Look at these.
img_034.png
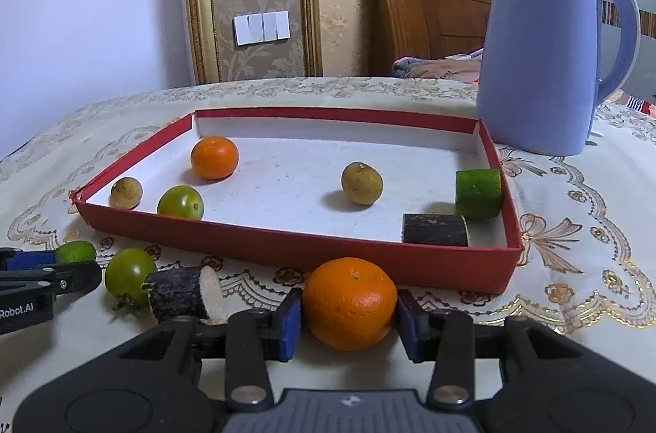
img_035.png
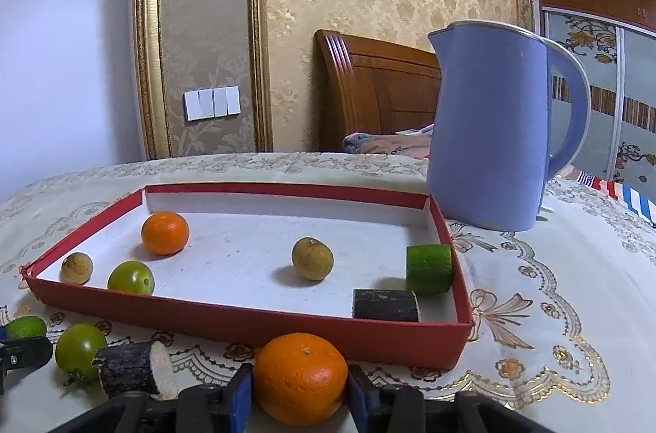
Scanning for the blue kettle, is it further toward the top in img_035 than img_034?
no
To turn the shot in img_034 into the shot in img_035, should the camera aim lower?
no
